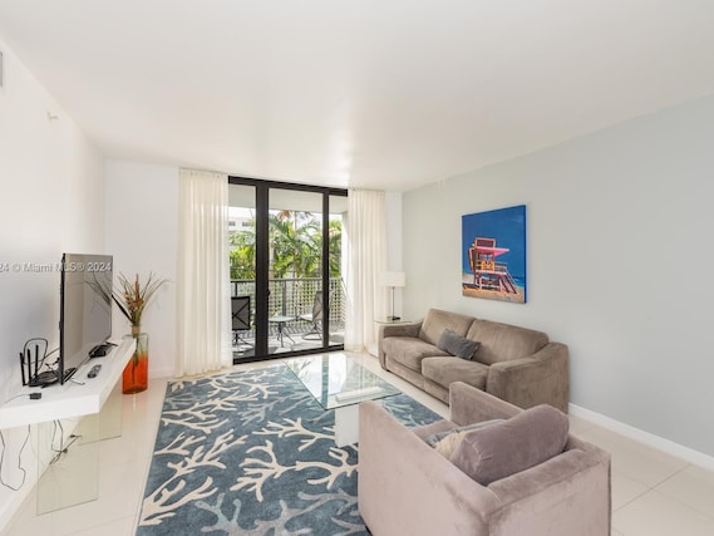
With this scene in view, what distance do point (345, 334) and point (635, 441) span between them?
360cm

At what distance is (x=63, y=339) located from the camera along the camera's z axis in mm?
1940

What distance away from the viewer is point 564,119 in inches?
113

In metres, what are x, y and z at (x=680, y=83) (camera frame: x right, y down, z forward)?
(2.18, -1.24, 2.32)

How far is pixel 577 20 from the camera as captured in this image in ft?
5.63

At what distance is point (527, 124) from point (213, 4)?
255 centimetres

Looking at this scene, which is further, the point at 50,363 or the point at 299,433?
the point at 299,433

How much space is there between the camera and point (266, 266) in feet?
15.8

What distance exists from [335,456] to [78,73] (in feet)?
10.3

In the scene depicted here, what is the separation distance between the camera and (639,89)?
2.39m

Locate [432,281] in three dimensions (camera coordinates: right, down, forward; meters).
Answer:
(1.12, 0.21, 5.09)

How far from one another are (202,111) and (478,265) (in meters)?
3.35

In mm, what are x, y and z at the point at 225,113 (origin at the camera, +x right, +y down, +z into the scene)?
(-1055, -1234, 2723)

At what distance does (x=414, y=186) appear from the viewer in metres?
5.36

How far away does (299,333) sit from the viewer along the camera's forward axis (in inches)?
241

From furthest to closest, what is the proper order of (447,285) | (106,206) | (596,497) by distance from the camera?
(447,285), (106,206), (596,497)

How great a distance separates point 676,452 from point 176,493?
3590 mm

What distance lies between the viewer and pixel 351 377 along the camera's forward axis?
3.31 meters

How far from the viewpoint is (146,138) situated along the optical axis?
3.27 metres

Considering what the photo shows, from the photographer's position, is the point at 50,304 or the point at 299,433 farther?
the point at 299,433

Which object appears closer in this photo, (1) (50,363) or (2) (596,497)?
(2) (596,497)

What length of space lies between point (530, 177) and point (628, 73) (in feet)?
5.00

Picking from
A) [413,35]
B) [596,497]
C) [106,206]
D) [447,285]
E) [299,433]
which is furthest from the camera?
[447,285]
